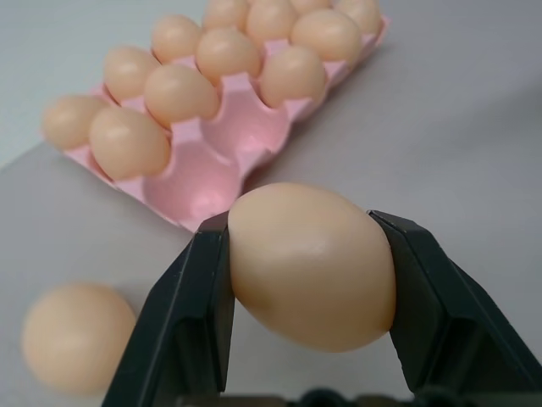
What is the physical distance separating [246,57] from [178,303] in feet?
0.618

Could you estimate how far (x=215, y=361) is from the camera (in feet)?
0.217

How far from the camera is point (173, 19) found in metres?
0.235

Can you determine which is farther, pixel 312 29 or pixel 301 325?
pixel 312 29

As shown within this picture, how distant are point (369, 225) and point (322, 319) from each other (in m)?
0.026

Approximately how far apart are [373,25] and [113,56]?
185 mm

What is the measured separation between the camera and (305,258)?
7.7 centimetres

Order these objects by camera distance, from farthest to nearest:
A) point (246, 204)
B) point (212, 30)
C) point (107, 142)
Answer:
1. point (212, 30)
2. point (107, 142)
3. point (246, 204)

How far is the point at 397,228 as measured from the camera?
0.084 meters

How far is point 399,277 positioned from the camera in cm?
7.9

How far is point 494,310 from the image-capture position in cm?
6.5

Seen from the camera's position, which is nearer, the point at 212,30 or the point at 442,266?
the point at 442,266

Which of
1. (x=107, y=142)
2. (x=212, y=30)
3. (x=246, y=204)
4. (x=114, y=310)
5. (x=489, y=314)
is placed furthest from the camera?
(x=212, y=30)

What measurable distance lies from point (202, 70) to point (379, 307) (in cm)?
18.8

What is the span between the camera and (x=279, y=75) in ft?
0.648

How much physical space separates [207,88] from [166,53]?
0.061 m

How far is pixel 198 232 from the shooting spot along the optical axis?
0.271ft

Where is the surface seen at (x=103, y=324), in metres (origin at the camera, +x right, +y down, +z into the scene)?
(-0.063, 0.045, 0.125)

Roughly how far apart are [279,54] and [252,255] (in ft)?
0.523

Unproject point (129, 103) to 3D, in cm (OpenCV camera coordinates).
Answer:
(-8.7, -6.3, 20.3)

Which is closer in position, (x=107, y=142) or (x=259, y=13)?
(x=107, y=142)

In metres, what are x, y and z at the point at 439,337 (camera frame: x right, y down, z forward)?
(0.033, 0.026, 0.065)

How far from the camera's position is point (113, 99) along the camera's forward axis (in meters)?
0.223
